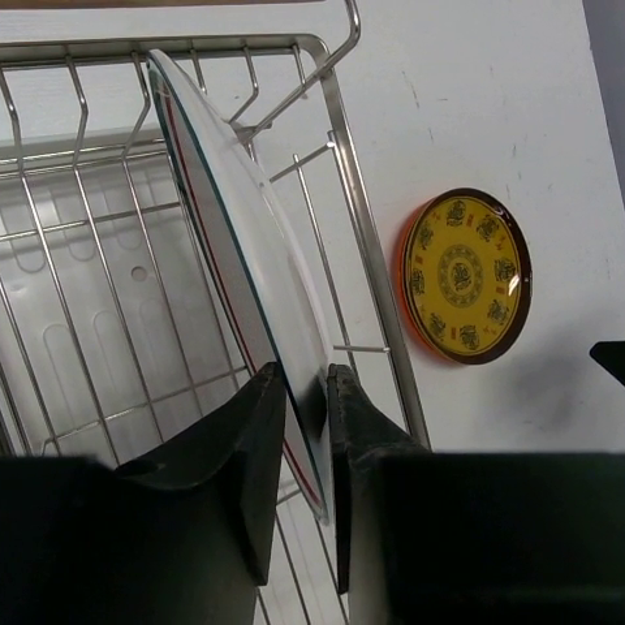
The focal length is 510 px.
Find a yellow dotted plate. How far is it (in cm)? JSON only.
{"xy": [462, 253], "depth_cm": 44.9}
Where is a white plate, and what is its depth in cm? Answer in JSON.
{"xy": [261, 274], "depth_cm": 13.4}
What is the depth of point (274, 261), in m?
0.14
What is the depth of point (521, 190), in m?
0.51
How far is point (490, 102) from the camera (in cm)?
49.0
